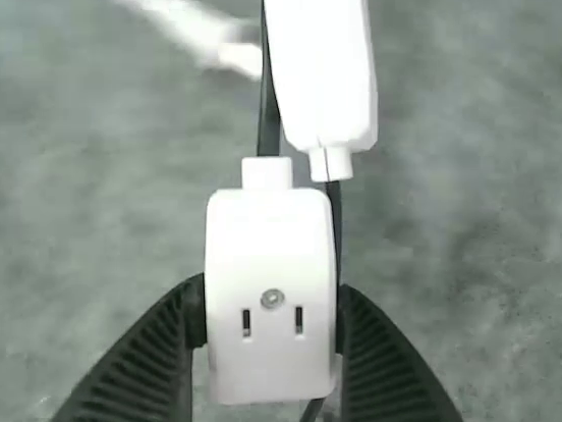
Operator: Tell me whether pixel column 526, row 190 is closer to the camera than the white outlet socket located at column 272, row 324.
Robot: No
